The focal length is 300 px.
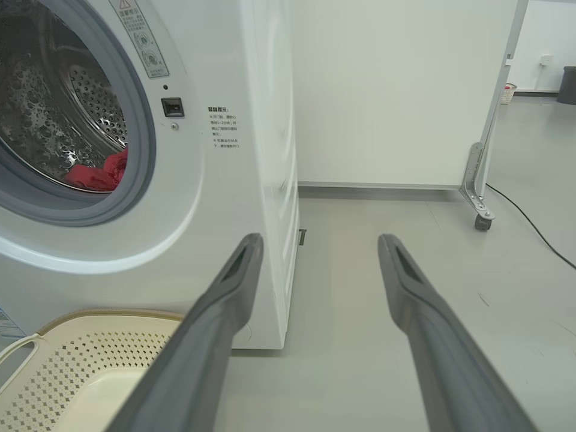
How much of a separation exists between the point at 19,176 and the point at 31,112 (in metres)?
0.218

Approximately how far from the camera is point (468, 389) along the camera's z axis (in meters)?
0.056

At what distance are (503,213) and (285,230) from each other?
0.849 metres

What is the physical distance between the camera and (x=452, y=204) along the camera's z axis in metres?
1.042

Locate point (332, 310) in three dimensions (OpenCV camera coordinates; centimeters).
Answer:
(10.3, 22.0, 66.3)

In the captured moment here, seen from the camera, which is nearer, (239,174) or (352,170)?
(239,174)

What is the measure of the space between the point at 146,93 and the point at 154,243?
0.209 m

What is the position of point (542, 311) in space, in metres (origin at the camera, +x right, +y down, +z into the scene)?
(0.577, 0.216, 0.601)

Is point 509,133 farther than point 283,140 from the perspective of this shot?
Yes

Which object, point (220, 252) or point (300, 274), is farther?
point (300, 274)

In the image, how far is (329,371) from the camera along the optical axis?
531 millimetres

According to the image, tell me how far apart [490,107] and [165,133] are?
3.070 feet

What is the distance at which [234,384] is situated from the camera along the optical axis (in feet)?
1.722

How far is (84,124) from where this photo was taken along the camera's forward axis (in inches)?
27.50

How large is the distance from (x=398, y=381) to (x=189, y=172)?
0.496 meters

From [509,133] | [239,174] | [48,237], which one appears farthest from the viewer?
[509,133]

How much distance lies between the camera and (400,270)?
0.317 ft

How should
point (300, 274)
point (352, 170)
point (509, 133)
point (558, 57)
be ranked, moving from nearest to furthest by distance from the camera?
point (300, 274) → point (352, 170) → point (509, 133) → point (558, 57)

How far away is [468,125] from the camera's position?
2.943 ft

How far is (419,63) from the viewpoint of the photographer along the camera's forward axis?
2.736 ft

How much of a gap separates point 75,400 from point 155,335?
18.1 cm

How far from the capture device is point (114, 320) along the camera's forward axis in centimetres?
50.6

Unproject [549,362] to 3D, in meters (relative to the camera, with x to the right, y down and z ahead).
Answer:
(0.504, 0.281, 0.496)
